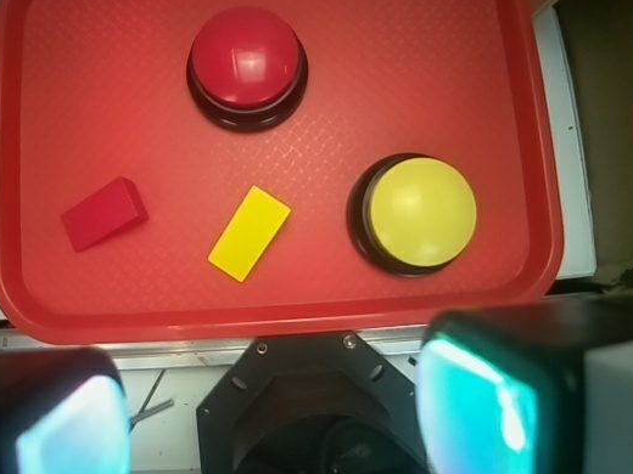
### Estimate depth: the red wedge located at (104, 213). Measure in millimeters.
259

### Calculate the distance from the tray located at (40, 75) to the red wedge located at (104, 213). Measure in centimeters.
12.1

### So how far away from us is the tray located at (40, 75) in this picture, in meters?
0.269

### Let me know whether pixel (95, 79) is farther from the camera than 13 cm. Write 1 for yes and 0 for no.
1

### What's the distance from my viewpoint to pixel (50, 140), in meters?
0.269

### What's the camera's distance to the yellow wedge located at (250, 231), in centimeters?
26.7

